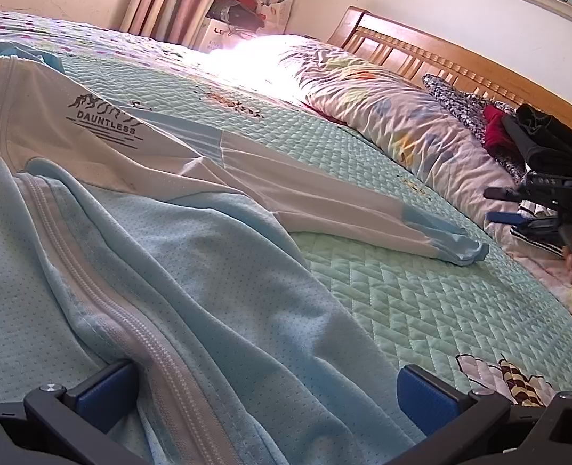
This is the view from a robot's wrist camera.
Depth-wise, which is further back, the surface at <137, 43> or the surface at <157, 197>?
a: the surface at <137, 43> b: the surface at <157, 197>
a
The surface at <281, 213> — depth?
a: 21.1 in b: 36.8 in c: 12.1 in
c
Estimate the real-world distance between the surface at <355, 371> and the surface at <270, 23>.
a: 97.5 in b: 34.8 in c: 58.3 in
a
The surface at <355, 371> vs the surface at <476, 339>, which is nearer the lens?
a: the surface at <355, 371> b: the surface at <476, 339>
a
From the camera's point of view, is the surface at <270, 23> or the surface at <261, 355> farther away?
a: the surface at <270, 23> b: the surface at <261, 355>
a
